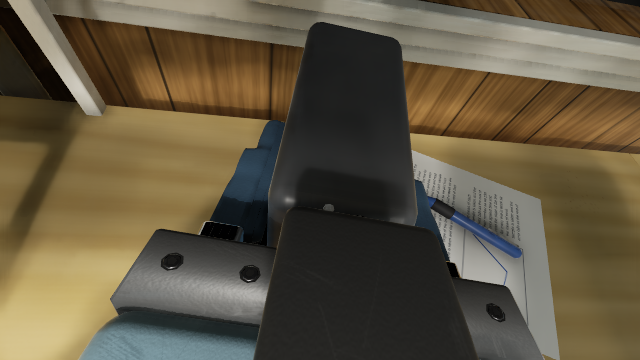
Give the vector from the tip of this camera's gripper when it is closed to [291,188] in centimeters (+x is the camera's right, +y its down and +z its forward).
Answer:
(-1.4, 1.7, -7.8)

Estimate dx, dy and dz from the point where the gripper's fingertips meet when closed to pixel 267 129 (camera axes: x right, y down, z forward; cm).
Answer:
(-3.1, -1.0, -2.0)

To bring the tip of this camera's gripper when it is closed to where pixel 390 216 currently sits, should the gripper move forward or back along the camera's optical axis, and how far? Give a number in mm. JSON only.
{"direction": "back", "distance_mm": 77}

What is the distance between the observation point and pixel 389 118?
0.333 feet

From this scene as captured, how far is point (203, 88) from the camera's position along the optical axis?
1.619 ft

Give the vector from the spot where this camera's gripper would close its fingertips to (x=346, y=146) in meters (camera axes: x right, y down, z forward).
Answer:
(0.002, 0.004, -0.067)

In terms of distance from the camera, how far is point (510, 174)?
1.460ft

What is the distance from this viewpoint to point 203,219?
325 mm

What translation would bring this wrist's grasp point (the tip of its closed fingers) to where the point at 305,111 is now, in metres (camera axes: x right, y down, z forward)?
(-0.011, -0.009, -0.061)

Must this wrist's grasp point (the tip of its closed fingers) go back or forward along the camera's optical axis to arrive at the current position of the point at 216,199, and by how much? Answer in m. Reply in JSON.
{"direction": "forward", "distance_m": 0.184}

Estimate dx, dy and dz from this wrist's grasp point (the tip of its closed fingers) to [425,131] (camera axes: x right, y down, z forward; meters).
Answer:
(0.215, -0.087, 0.446)

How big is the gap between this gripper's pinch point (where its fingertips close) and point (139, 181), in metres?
0.283

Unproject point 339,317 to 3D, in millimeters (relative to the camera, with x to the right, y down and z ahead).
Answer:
(3, 19, 41)

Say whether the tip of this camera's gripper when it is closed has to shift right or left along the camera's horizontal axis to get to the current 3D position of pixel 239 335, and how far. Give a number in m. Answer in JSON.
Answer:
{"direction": "left", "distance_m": 0.022}

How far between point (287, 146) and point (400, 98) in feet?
0.164

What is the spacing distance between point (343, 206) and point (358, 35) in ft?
0.288

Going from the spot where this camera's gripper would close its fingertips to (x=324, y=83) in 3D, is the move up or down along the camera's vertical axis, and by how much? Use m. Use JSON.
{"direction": "up", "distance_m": 0.021}

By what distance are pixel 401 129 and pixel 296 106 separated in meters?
0.037

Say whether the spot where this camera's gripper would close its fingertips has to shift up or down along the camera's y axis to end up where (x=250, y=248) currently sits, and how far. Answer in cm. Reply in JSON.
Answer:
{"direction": "down", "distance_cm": 3.2}

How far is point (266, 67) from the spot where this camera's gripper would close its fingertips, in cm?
36.0
